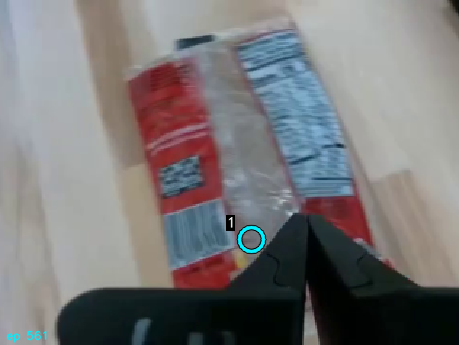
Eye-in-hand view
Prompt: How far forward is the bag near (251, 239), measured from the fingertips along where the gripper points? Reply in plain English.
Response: Estimated 1.4 inches.

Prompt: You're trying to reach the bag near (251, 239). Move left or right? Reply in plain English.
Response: Left, that's it.

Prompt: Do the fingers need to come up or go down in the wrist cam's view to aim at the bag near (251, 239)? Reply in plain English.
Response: I'd say down.

